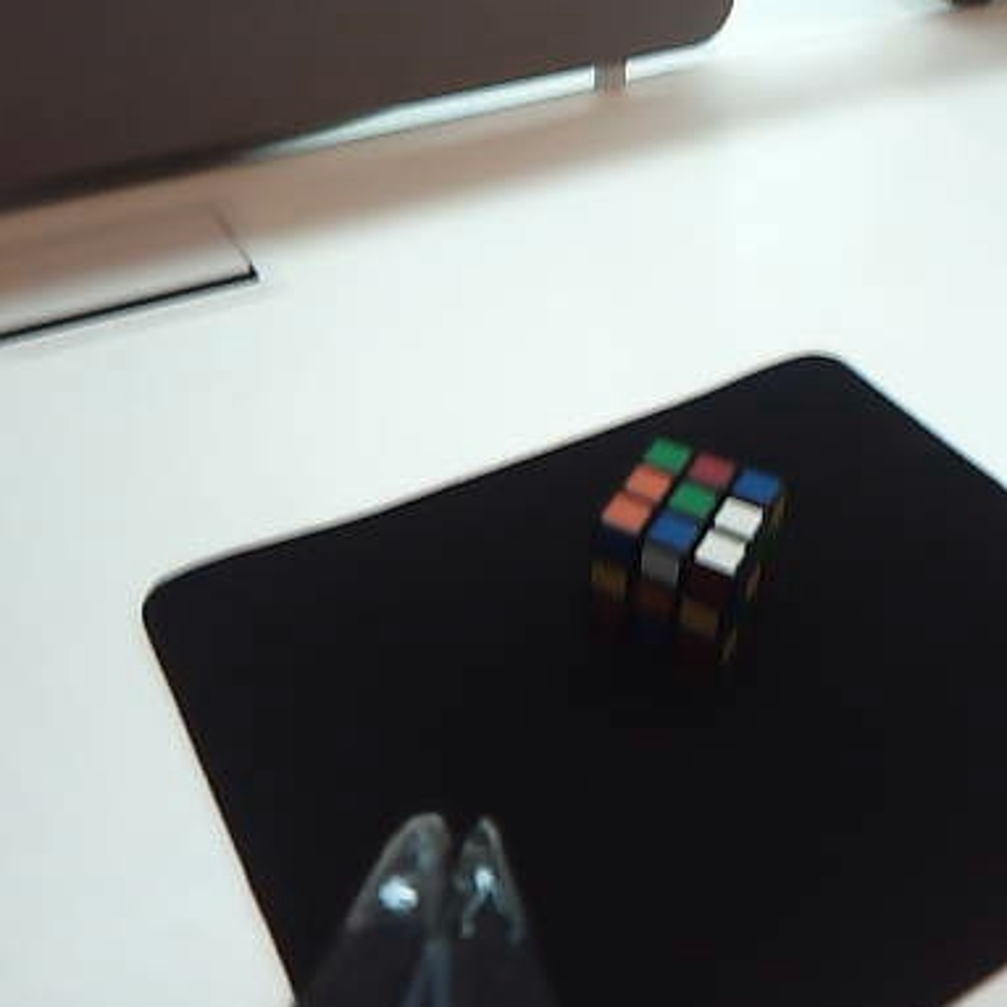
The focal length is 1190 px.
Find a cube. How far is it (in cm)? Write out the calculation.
Location: (684, 537)
Edge pixels: (645, 650), (713, 454)
Size in pixels = √((713 - 645)² + (650 - 454)²) = 207 px
True size ≈ 8.1 cm
Distance from the camera = focal length × true size / size in pixels = 1190 × 8.1 / 207 = 46.6 cm
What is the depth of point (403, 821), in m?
0.407
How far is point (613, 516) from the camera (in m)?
0.444
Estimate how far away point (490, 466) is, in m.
0.554
